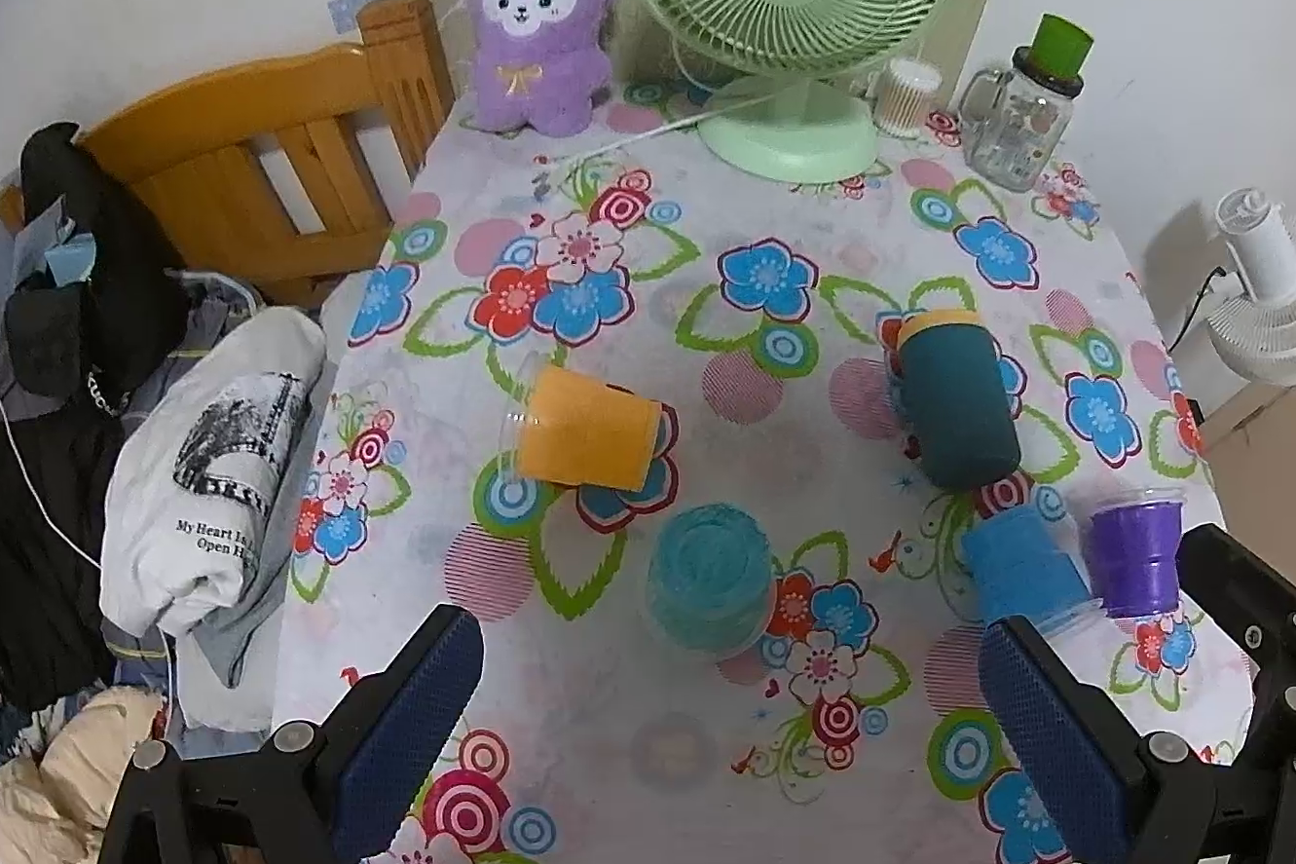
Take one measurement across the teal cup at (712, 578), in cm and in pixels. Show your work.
True size: about 5.5 cm
Edge pixels: (647, 573), (771, 584)
Size in pixels = sqrt((771 - 647)^2 + (584 - 573)^2) = 124 px
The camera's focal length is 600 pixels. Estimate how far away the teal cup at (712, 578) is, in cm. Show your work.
Depth = focal length * true size / size in pixels = 600 * 5.5 / 124 = 26.6 cm
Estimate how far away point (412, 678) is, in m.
0.082
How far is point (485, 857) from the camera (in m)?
0.252
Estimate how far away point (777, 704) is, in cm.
30.9
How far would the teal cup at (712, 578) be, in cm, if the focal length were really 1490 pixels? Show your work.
Depth = focal length * true size / size in pixels = 1490 * 5.5 / 124 = 66.1 cm
